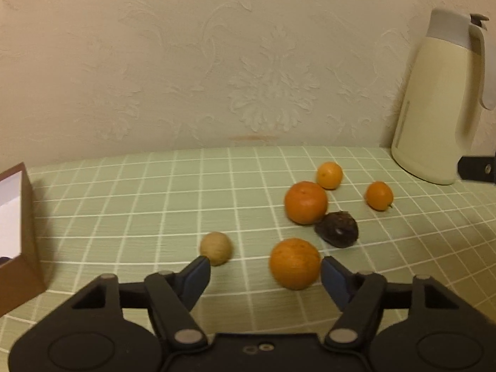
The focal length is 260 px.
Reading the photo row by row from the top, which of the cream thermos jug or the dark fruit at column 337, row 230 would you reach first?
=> the cream thermos jug
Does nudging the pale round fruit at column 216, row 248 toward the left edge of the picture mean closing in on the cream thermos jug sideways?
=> no
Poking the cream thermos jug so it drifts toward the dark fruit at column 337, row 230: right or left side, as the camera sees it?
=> right
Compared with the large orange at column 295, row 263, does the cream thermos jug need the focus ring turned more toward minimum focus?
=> no
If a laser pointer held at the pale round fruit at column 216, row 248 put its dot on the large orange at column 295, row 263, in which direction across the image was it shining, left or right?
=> right
